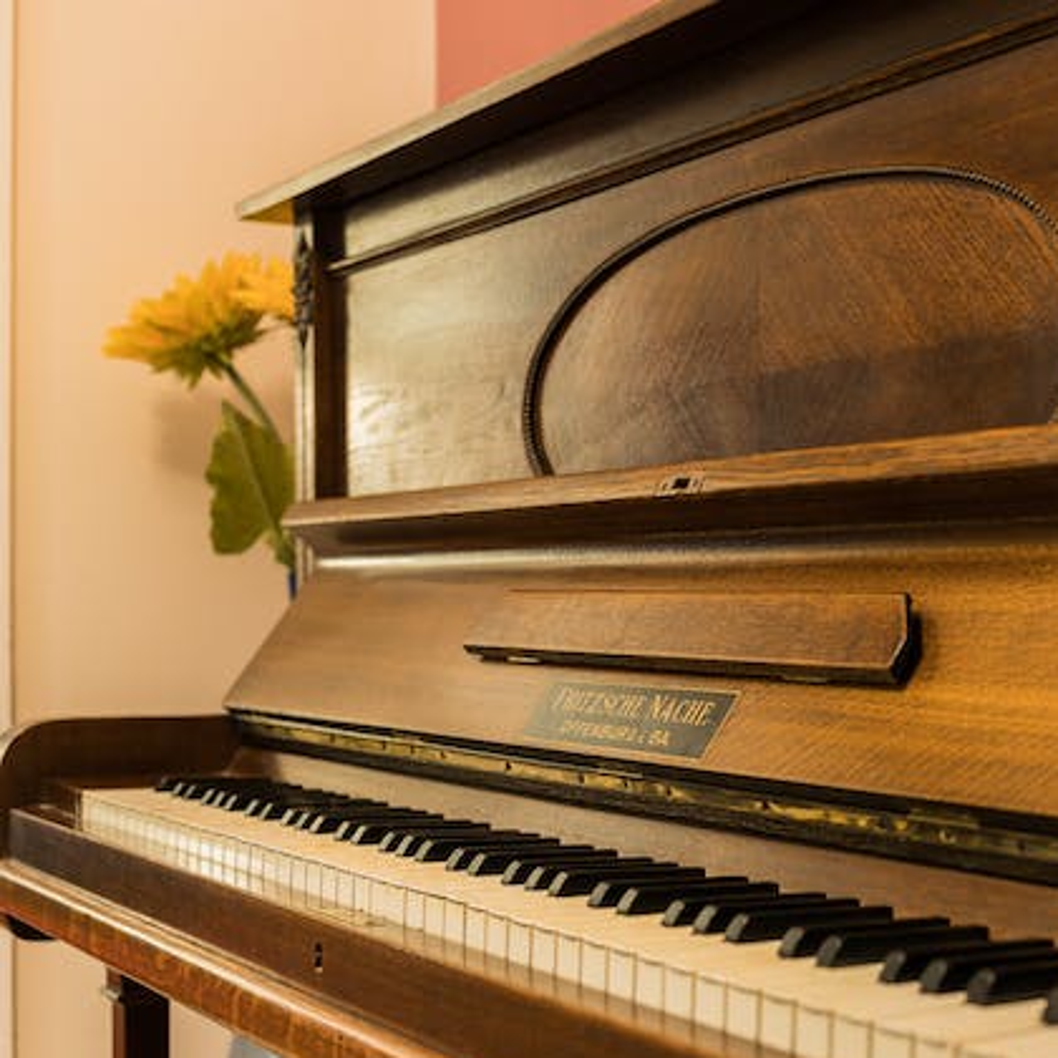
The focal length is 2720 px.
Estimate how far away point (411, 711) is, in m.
1.532
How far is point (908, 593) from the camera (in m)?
1.239
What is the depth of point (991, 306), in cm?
127.2
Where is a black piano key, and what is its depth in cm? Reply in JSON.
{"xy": [1044, 976], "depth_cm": 101.2}
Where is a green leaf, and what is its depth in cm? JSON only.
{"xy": [248, 487], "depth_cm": 214.6}
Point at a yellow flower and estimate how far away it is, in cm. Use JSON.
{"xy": [205, 318], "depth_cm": 209.5}
